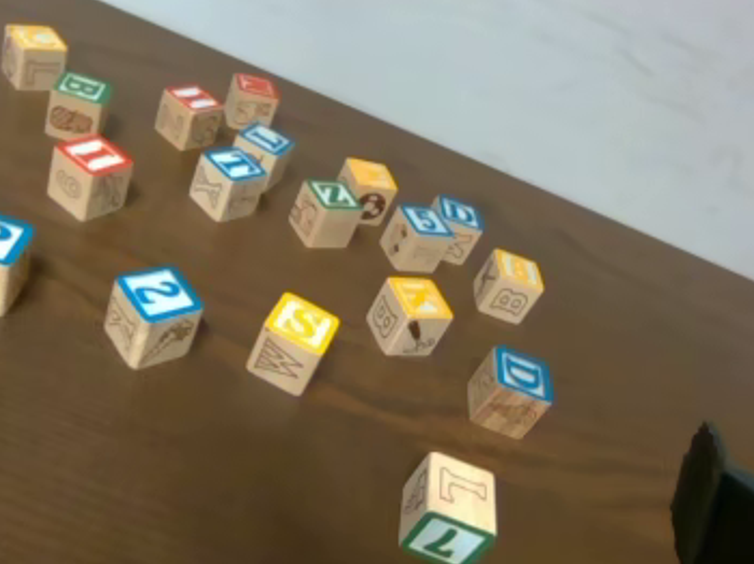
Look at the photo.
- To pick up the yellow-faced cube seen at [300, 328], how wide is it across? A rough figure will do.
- 3 cm.
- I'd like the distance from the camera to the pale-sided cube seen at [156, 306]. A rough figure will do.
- 30 cm.
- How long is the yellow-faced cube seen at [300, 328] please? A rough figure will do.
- 4 cm.
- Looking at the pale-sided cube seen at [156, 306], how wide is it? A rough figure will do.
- 4 cm.
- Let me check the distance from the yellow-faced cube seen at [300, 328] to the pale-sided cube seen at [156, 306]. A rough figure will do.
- 7 cm.
